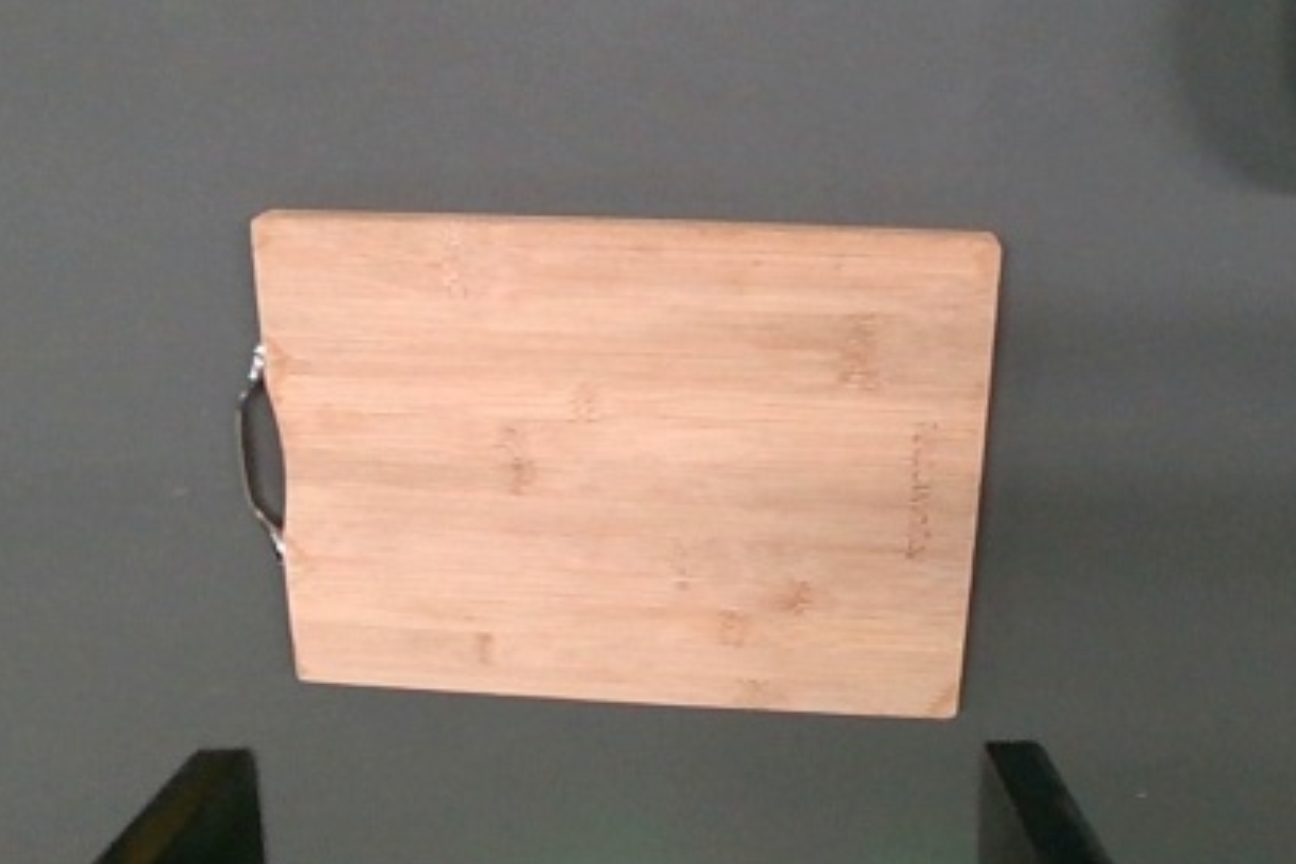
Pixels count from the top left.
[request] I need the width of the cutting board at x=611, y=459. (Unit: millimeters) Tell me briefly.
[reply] Side to side, the width of the cutting board at x=611, y=459 is about 326 mm.
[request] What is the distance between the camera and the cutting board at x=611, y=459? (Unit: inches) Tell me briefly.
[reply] The z-distance from the camera to the cutting board at x=611, y=459 is 22.5 in.
